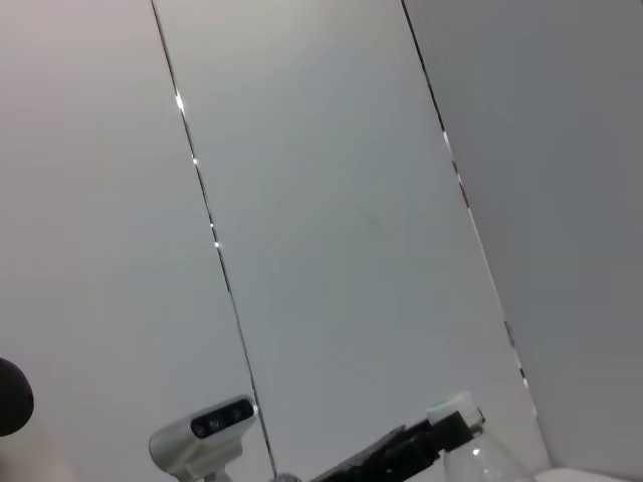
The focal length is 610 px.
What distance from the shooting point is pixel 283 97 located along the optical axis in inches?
36.26

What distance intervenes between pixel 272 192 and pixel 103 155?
0.778 feet

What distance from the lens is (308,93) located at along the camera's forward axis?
933mm

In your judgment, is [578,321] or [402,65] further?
[402,65]

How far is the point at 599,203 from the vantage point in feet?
2.379

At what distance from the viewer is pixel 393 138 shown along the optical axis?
3.147 ft

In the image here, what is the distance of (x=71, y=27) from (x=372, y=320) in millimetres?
594

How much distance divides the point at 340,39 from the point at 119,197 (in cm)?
41.7

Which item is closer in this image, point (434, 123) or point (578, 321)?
point (578, 321)

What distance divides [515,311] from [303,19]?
554mm

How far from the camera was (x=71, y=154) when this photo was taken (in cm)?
83.0

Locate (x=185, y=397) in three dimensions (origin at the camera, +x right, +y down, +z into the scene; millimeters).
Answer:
(-193, 209, 824)

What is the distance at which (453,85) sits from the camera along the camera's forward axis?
3.077 ft

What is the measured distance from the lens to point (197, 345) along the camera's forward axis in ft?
2.750

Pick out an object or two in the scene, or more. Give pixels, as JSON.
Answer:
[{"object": "bottle", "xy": [473, 452]}]

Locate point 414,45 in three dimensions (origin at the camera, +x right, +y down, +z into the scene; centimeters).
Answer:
(14.0, -32.1, 99.5)

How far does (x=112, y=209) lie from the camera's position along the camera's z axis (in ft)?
2.740
